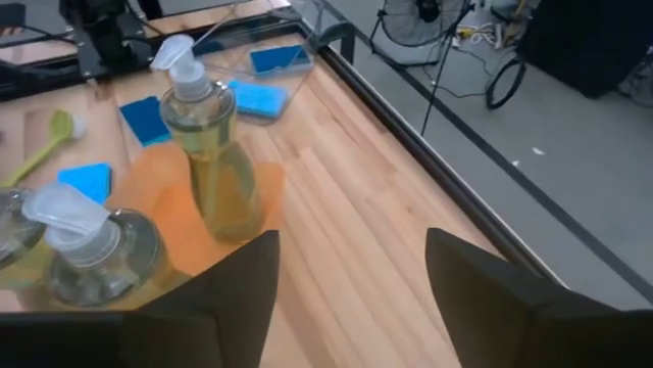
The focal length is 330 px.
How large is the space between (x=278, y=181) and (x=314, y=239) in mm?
87

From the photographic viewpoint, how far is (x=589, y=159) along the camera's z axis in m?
1.682

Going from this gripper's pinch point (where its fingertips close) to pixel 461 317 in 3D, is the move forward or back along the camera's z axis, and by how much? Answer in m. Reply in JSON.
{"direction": "back", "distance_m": 0.025}

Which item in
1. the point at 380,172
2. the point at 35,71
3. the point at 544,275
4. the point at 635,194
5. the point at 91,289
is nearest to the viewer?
the point at 91,289

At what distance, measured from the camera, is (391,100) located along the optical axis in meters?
1.922

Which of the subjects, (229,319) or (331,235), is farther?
(331,235)

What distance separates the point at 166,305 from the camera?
5.9 centimetres

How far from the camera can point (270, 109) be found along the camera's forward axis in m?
0.543

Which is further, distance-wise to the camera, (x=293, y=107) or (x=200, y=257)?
(x=293, y=107)

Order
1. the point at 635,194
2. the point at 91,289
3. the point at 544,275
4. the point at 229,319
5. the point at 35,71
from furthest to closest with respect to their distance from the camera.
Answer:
the point at 635,194, the point at 35,71, the point at 544,275, the point at 91,289, the point at 229,319

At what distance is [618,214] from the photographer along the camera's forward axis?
4.859ft

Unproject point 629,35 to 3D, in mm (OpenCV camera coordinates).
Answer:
(1627, -800, 1746)

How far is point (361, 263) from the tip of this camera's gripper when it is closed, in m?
0.307

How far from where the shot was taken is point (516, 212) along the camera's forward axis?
1.471 metres

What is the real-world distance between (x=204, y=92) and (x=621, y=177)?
6.803ft

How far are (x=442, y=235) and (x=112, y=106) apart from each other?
625 mm

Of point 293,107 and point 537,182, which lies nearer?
point 293,107

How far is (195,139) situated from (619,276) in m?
1.688

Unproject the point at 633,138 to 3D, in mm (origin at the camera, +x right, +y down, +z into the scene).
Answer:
(1689, -258, 1784)

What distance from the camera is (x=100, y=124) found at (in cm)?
53.2

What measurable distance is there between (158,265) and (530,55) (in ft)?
8.578

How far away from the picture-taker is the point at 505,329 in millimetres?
67

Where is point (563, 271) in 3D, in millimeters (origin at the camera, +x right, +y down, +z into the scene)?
(958, 340, 1304)

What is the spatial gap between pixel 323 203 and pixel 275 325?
0.168m

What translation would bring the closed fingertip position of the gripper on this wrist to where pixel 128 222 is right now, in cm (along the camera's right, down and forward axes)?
(-12.8, 0.3, 8.8)

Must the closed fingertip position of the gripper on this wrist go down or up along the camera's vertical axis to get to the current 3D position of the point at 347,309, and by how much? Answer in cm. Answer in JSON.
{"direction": "down", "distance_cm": 12.0}

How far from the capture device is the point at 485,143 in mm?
1735
